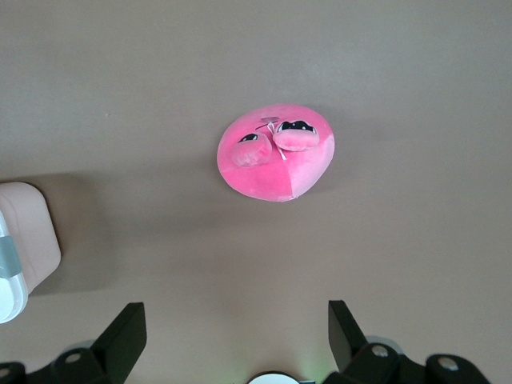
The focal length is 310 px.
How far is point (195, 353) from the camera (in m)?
0.69
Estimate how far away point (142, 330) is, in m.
0.15
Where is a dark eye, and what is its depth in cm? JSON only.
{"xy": [301, 126], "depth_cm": 39.9}
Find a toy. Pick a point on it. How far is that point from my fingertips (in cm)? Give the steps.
Where the fingertips would meet: at (237, 306), depth ≈ 16.4 cm
Toy: at (276, 150), depth ≈ 40.6 cm
Forward = object depth - fingertip depth = 40.6 - 16.4 = 24.2 cm
Right of the fingertips ≈ 3.5 cm
Down from the fingertips ≈ -11.6 cm
Straight-line distance = √(forward² + right² + down²) = √(24.2² + 3.5² + (-11.6)²) = 27.1 cm
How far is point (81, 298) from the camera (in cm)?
66.6
